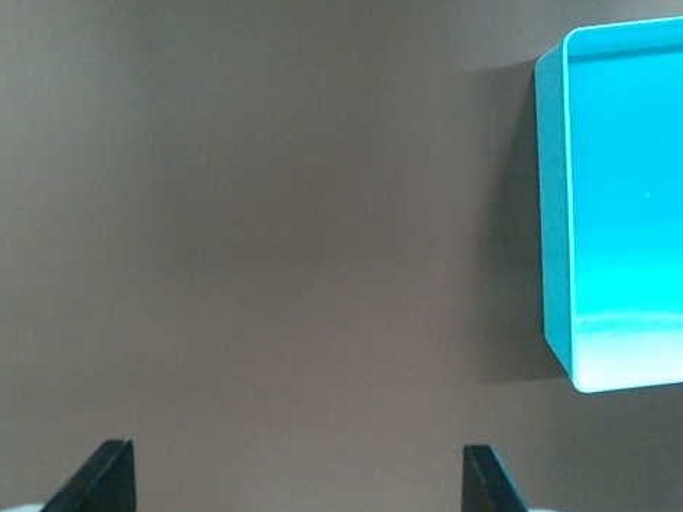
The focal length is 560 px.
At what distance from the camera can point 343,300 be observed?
600 millimetres

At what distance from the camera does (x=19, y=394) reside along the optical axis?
623 mm

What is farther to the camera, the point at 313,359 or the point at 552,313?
the point at 313,359

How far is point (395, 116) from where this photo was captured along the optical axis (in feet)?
1.836

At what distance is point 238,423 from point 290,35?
1.374 ft

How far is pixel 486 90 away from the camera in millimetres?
555

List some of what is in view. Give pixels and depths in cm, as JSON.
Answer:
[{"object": "box", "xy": [556, 236], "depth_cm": 52.9}]

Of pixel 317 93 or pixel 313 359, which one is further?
pixel 313 359

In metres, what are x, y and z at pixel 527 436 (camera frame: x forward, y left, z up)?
(0.638, -0.212, -0.205)

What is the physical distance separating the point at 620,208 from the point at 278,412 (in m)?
0.428

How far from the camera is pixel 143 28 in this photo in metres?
0.540

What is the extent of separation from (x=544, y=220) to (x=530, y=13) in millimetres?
203

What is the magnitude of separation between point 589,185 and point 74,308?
1.836ft

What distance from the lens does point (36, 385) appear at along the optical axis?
621 millimetres

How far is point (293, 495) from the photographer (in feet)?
2.141

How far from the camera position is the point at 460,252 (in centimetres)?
59.0

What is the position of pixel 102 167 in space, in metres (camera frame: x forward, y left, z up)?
(0.569, 0.245, 0.091)
